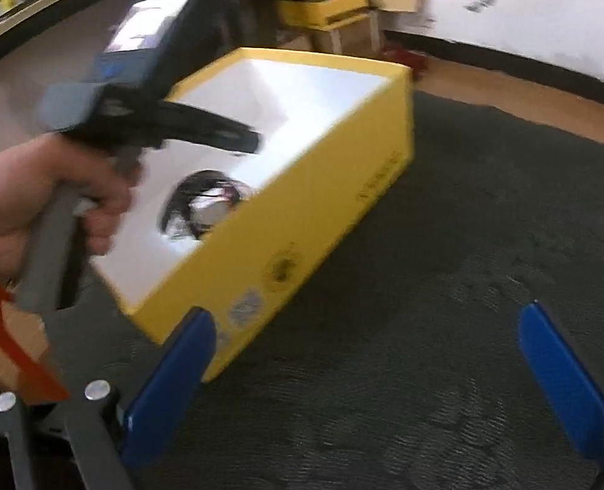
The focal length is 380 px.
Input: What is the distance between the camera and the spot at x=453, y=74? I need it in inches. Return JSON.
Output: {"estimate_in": 55.6}
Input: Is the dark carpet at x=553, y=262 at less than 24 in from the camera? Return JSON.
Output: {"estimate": true}
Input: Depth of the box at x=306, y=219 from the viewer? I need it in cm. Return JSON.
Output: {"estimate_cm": 28.0}
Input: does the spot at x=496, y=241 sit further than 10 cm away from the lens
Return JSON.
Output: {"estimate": true}
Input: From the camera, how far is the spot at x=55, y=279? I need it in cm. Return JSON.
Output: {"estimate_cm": 18.4}
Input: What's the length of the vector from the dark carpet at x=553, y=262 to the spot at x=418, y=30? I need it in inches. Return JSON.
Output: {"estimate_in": 64.9}
